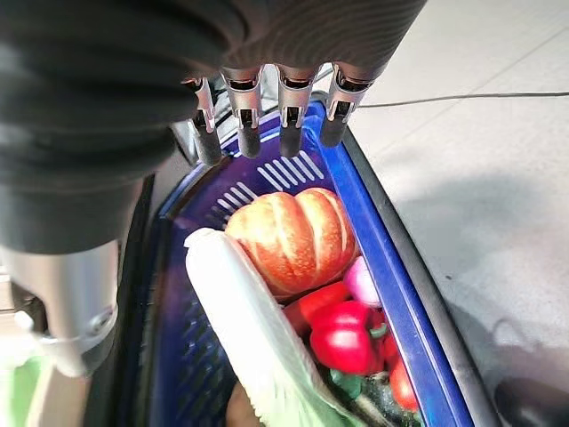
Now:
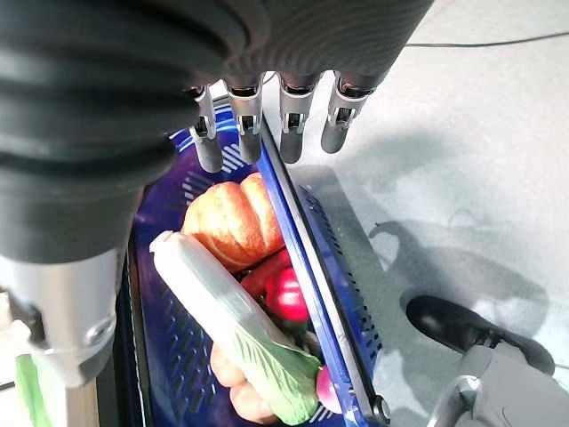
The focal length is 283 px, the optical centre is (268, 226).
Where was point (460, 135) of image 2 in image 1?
[551, 182]
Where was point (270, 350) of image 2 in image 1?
[313, 404]
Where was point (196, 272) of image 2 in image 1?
[233, 277]
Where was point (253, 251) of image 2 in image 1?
[302, 271]
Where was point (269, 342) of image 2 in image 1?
[313, 394]
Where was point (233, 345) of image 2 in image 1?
[264, 387]
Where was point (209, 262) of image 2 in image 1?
[249, 269]
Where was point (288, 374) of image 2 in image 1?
out of view
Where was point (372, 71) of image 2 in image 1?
on the gripper
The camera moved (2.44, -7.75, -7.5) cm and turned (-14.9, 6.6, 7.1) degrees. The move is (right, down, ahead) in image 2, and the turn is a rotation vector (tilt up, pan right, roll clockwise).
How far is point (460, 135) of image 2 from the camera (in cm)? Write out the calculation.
Same point in image 1: (551, 182)
Lens distortion: small
Corrected for the turn = (551, 182) rotated by (14.9, -6.6, -7.1) degrees = (502, 77)
Disparity in y = 77 - 135 = -58 px
Pixels from centre = 77 - 226 = -149 px
Depth = (focal length * move down - pixels from centre * move ahead) / disparity = (283 * (-7.75) - (-149) * (-7.5)) / (-58) = (-2193.25 - 1117.5) / (-58) = -3310.75 / (-58) = 57.1 cm
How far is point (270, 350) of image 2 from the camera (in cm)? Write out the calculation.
Same point in image 1: (313, 404)
Lens distortion: small
Corrected for the turn = (313, 404) rotated by (14.9, -6.6, -7.1) degrees = (292, 308)
Disparity in y = 308 - 350 = -42 px
Pixels from centre = 308 - 226 = 82 px
Depth = (focal length * move down - pixels from centre * move ahead) / disparity = (283 * (-7.75) - 82 * (-7.5)) / (-42) = (-2193.25 - (-615)) / (-42) = -1578.25 / (-42) = 37.6 cm
